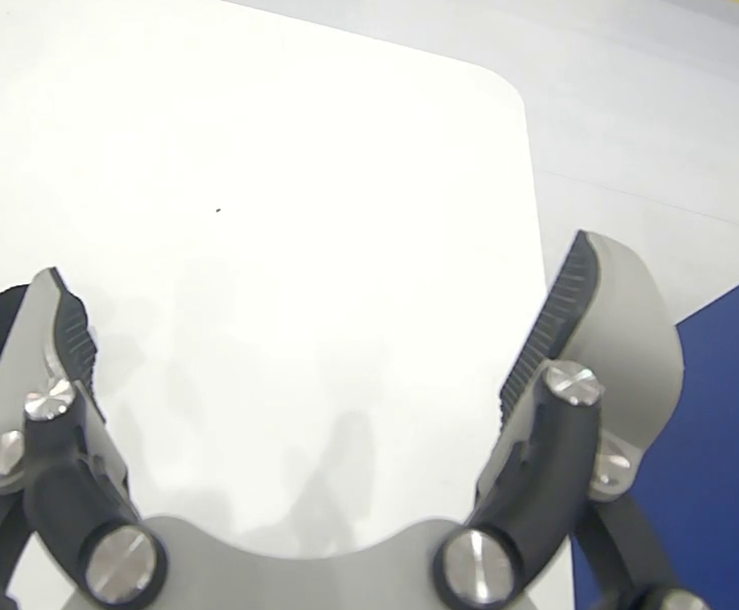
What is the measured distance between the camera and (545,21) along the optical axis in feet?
6.417

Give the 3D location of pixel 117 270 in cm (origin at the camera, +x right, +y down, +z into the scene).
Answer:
(-14.8, -2.0, 27.9)

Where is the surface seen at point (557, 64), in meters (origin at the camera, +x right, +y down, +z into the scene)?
(0.730, -0.904, 1.805)

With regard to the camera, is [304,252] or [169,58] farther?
[169,58]

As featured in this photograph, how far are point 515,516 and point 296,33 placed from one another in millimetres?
467

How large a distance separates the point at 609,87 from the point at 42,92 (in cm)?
196.5

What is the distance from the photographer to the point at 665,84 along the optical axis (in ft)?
6.218

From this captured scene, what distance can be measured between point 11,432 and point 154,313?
8.07 inches

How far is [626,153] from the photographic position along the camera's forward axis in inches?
63.36

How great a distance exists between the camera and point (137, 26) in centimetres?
38.5

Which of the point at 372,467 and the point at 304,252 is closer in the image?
the point at 372,467

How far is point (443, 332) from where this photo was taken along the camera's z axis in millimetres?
318

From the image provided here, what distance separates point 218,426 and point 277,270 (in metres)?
0.103

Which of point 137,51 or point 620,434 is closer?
point 620,434

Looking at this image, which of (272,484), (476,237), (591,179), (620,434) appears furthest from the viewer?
(591,179)

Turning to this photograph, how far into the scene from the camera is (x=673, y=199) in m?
1.538

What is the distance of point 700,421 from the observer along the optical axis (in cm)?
45.8

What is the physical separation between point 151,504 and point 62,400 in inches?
6.89

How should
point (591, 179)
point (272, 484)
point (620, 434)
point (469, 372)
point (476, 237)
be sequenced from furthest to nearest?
point (591, 179)
point (476, 237)
point (469, 372)
point (272, 484)
point (620, 434)

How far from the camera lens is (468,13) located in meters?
1.859

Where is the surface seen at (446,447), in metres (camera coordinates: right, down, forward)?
(0.045, 0.075, 0.283)

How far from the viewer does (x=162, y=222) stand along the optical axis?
302 millimetres

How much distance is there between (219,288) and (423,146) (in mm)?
213
